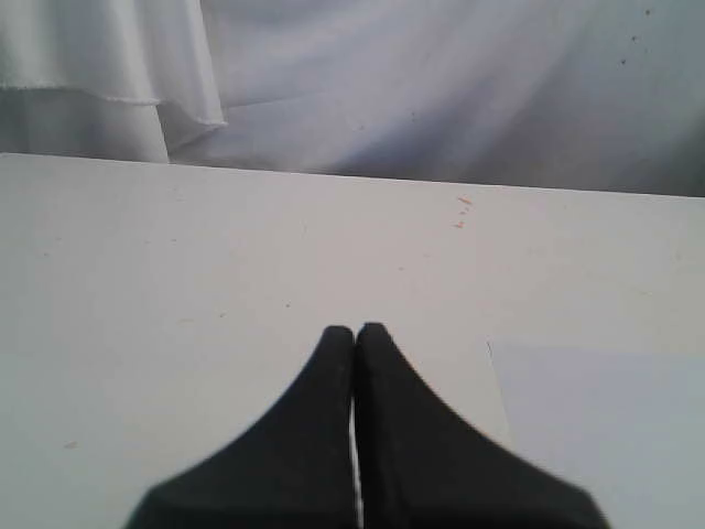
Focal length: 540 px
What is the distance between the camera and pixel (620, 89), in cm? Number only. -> 77.2
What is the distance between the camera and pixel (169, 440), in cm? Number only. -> 33.9
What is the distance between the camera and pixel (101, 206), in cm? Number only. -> 61.1
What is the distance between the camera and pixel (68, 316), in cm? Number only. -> 44.2
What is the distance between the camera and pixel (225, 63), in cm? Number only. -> 76.4
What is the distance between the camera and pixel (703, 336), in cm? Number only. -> 44.2
